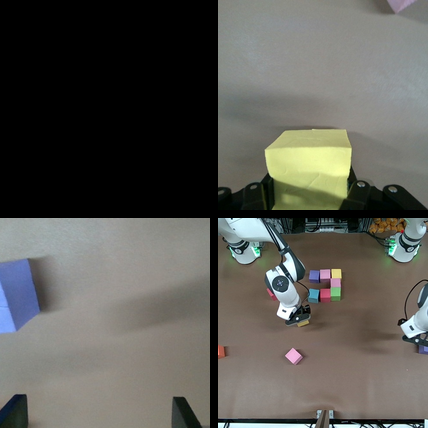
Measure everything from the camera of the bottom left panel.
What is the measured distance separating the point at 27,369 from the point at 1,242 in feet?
0.523

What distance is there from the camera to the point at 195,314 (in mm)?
262

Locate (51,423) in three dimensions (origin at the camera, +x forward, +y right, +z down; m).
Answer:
(0.353, -0.076, 0.142)

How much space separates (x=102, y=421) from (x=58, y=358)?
10.8cm

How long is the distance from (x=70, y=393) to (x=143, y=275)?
181 millimetres

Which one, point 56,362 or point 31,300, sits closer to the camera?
point 31,300

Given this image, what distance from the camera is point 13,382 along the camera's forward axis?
33.7 cm

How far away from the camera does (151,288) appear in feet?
0.853

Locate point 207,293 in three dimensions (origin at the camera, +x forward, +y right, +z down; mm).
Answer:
(252, 107, -31)

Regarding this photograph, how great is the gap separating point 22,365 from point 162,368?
0.178 meters

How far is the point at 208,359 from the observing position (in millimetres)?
279

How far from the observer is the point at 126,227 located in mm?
242

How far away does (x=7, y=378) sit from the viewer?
1.103 feet

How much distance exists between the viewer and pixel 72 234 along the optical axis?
25.3 cm

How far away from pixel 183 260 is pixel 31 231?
0.526 ft

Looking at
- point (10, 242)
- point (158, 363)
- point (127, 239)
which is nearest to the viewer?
point (127, 239)

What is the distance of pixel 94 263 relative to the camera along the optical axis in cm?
26.0

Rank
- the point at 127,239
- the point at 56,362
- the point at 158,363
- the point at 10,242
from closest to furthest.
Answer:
the point at 127,239, the point at 10,242, the point at 158,363, the point at 56,362

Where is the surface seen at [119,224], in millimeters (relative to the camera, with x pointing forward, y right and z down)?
(242, 15, -98)

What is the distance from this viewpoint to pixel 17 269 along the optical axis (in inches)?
9.84

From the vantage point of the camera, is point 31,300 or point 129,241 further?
point 31,300

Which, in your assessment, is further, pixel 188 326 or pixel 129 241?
pixel 188 326

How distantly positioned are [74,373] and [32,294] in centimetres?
11.2
